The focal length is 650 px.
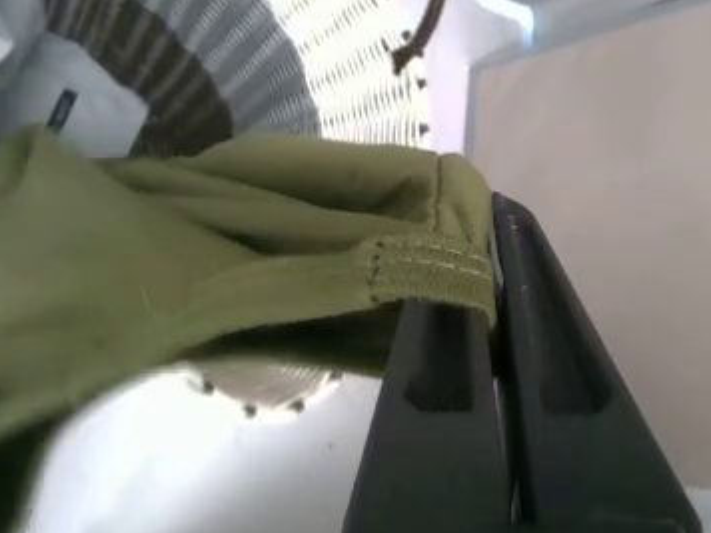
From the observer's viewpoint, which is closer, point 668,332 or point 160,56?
point 160,56

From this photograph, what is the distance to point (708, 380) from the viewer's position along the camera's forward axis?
2.739 feet

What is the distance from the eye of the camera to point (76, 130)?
76.7cm

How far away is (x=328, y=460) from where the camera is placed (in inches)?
38.67

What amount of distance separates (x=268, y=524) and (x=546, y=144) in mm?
760

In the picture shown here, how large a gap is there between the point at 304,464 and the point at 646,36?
0.883 m

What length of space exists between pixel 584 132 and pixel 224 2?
2.253 feet

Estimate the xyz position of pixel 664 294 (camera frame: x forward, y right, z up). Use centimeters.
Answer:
(90.7, 45.0, -4.1)

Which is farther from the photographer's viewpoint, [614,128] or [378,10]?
[614,128]

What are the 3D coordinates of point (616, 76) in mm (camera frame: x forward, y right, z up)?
(1059, 448, 327)

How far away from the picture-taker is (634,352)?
922mm

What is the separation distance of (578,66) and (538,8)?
33.7 centimetres

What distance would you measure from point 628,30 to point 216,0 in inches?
30.22

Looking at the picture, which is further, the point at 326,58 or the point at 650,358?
the point at 650,358

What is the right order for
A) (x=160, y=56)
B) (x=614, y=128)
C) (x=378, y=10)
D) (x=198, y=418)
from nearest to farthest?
(x=378, y=10) → (x=160, y=56) → (x=198, y=418) → (x=614, y=128)

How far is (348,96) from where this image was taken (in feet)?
1.855

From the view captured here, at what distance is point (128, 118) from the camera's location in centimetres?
79.9

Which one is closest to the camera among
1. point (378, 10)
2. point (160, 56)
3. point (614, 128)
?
point (378, 10)

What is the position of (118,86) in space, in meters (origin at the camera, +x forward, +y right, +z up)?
(0.791, -0.281, 0.216)

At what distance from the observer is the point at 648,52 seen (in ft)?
3.364

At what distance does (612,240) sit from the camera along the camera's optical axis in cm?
98.7

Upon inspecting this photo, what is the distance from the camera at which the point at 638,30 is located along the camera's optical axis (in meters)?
1.055

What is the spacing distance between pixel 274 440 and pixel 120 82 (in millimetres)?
510
